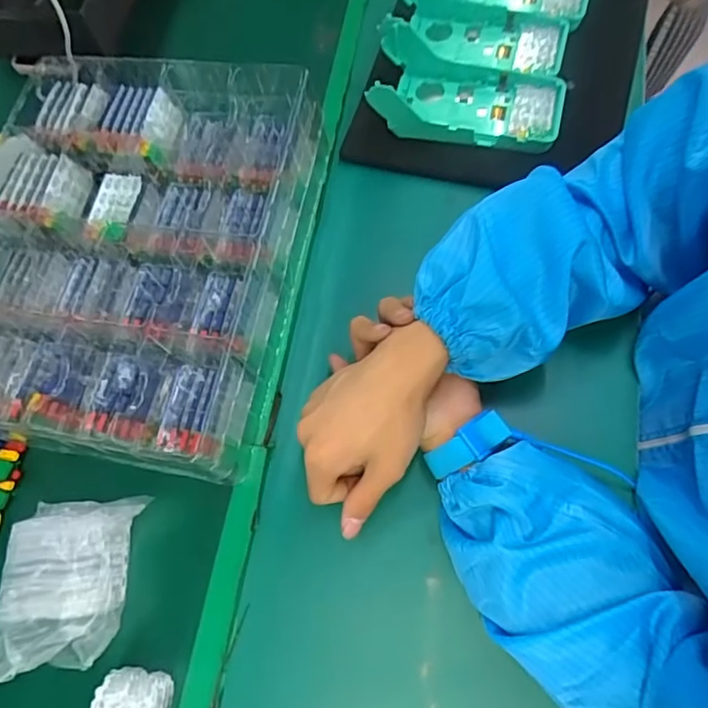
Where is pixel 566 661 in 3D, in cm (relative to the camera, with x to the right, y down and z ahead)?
(12.2, 17.7, 31.0)

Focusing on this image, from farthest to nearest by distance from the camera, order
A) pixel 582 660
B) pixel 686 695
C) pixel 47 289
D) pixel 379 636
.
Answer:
pixel 47 289 > pixel 379 636 > pixel 582 660 > pixel 686 695

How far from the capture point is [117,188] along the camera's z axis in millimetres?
479

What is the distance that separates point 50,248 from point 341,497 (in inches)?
12.61

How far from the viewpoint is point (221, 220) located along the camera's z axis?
464 mm

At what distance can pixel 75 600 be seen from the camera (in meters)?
0.371

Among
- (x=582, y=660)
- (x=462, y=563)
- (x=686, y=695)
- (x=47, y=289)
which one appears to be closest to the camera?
(x=686, y=695)

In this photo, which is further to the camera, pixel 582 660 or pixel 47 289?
pixel 47 289

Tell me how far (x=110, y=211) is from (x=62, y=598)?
31.1cm

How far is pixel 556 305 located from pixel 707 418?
0.407 feet

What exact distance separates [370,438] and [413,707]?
0.208 meters

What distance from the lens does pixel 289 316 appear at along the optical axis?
46.2 centimetres

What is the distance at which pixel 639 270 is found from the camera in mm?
408

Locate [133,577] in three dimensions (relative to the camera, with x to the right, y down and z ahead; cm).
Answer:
(-17.4, 17.6, 42.6)

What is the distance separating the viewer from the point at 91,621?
0.370 m

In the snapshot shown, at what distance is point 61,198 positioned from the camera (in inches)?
18.27

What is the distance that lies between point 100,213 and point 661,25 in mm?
637

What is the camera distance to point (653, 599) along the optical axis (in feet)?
1.057

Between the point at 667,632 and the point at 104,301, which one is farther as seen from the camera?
the point at 104,301

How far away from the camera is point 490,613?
350mm

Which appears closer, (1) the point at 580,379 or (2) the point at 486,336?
(2) the point at 486,336

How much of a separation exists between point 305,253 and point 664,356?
11.69 inches

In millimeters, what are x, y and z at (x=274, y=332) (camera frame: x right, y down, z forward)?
(-67, -18, 452)
